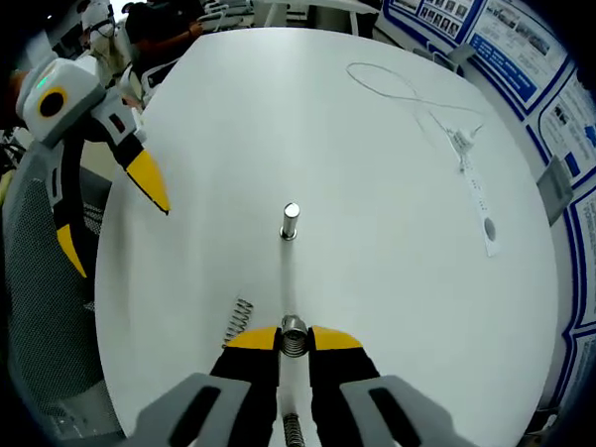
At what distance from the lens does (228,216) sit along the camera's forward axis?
208 millimetres

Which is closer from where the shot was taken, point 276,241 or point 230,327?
point 230,327

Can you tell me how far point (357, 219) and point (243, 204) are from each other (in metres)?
0.12

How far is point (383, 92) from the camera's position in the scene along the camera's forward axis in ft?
1.07

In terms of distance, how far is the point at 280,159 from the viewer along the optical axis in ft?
0.78

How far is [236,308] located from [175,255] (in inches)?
3.32

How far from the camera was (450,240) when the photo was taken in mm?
227

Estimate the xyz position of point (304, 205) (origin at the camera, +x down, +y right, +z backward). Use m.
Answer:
(-0.019, 0.007, -0.221)

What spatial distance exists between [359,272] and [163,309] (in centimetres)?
20.5

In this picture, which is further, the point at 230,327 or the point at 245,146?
the point at 245,146

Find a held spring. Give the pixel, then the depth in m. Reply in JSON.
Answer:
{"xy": [294, 336], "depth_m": 0.110}

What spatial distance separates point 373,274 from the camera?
7.95 inches

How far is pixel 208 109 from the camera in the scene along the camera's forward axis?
263 millimetres

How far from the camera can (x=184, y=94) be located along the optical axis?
277 millimetres

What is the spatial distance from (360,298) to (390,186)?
14.1 centimetres

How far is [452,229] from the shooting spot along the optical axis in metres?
0.23

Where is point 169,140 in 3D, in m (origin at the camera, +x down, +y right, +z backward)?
(-0.119, -0.181, -0.238)

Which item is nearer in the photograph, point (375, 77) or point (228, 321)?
point (228, 321)
